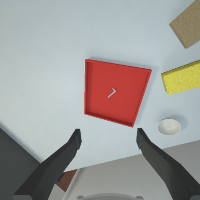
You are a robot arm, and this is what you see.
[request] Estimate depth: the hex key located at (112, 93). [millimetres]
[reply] 409
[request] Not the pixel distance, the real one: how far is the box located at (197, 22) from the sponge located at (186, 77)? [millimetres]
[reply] 138
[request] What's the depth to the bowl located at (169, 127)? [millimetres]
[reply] 393
